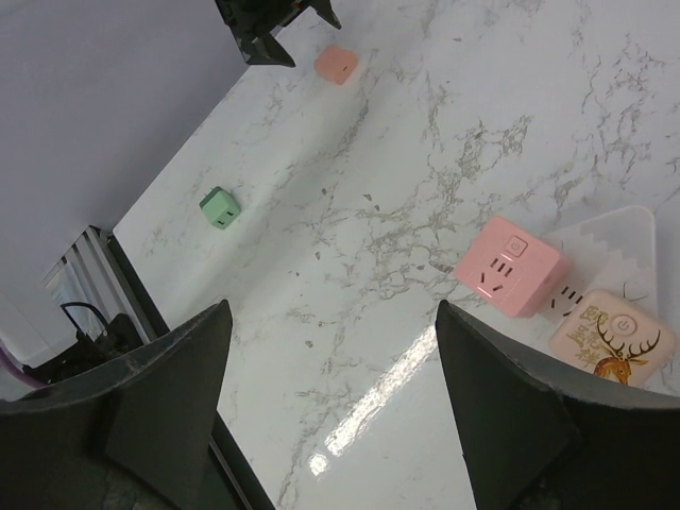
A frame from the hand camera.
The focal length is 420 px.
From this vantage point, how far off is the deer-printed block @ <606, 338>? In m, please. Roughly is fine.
about 0.27 m
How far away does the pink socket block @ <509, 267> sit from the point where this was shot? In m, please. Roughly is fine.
about 0.31 m
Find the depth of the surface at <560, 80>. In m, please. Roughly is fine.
about 0.44 m
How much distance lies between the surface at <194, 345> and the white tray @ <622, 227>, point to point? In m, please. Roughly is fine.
about 0.34 m
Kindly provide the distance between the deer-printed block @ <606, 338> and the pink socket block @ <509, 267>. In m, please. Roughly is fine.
about 0.08 m
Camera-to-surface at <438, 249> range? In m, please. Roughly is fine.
about 0.44 m
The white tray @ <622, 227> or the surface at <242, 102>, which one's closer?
the white tray @ <622, 227>
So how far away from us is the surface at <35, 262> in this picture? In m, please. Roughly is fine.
about 0.71 m
